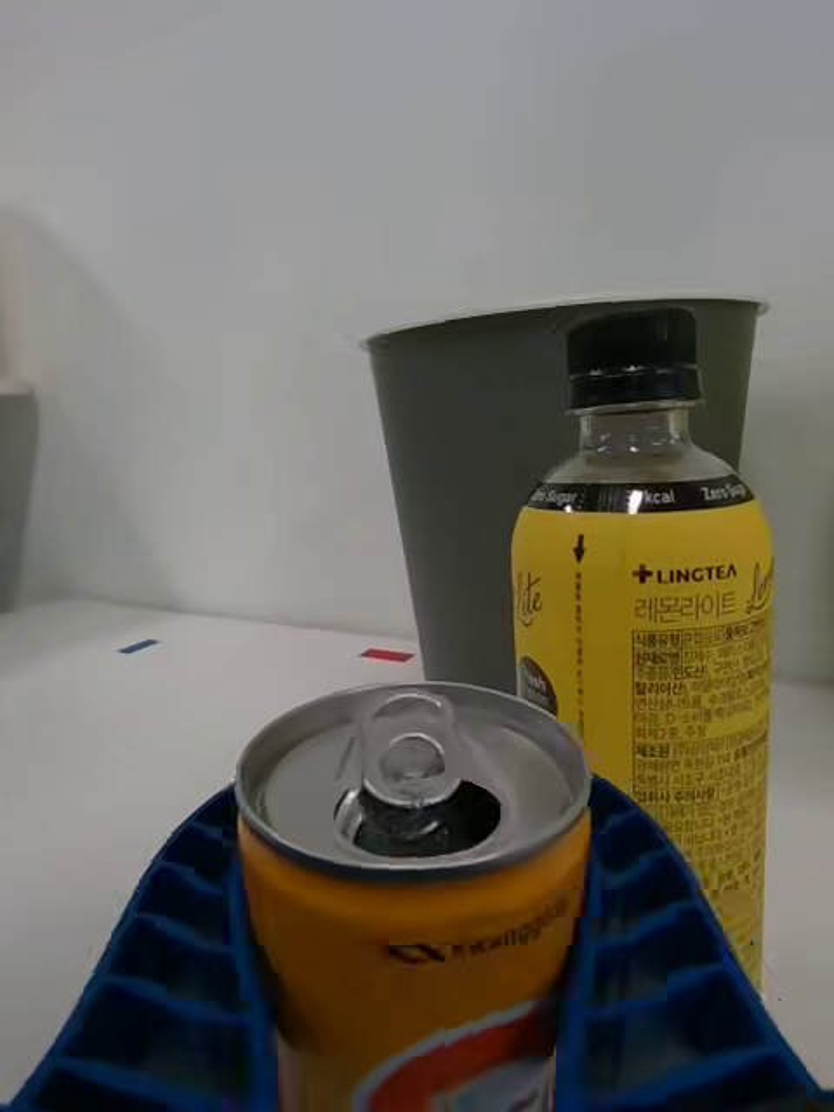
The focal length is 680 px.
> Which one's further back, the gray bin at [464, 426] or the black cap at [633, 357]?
gray bin
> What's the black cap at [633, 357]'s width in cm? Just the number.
2
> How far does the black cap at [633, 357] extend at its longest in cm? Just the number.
3
